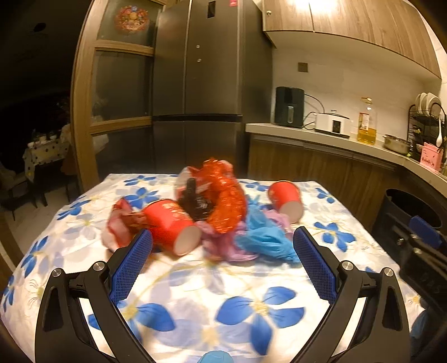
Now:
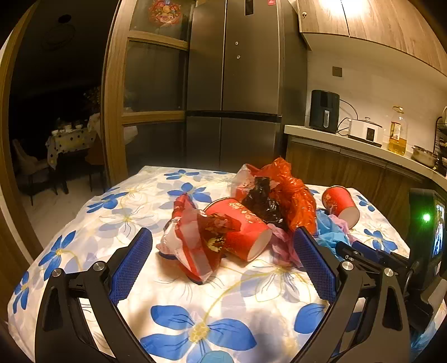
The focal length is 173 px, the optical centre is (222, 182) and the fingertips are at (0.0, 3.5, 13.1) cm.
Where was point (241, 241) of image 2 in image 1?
[167, 237]
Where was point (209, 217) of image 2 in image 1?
[128, 215]
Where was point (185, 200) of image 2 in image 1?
[123, 203]
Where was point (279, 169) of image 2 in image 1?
[209, 170]
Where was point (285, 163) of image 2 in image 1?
[216, 164]
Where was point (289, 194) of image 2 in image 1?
[218, 192]
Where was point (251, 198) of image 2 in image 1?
[183, 198]
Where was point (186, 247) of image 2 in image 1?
[120, 241]
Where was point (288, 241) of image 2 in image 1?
[220, 236]
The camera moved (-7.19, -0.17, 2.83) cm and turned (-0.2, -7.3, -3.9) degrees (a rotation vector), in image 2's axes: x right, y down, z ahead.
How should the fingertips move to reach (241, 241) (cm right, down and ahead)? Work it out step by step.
Same point in image 1: (167, 237)
Lens distortion: too large to triangulate
Depth: about 19.3 cm
Right of the camera: about 2.2 cm
Down from the camera: about 6.9 cm
From the fingertips = (right, down, depth) - fingertips = (2.2, 6.9, 19.3) - (0.0, 3.5, 13.1) = (2.2, 3.4, 6.2) cm
Would closing now pinch that exact spot? no
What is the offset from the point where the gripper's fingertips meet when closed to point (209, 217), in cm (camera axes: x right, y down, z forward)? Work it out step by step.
Same point in image 1: (128, 215)
Lens distortion: too large to triangulate
Depth: about 15.9 cm
Right of the camera = (x - centre x) * depth / focal length = (209 - 222) * 15.9 / 173 = -1.2 cm
Down from the camera = (y - centre y) * depth / focal length = (217 - 182) * 15.9 / 173 = 3.2 cm
From the fingertips = (right, down, depth) - fingertips = (-1.2, 3.2, 15.9) - (0.0, 3.5, 13.1) = (-1.2, -0.3, 2.8) cm
Would closing now pinch that exact spot? no
